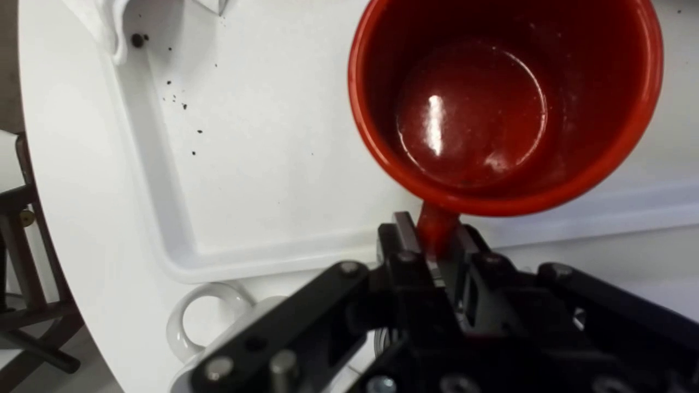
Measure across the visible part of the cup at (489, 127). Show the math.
True size ≈ 8.4 cm
Edge pixels: (357, 127), (645, 127)
Size in the image = 645 − 357 = 288 px
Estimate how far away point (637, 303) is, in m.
0.11
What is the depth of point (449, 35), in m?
0.17
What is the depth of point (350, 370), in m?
0.31
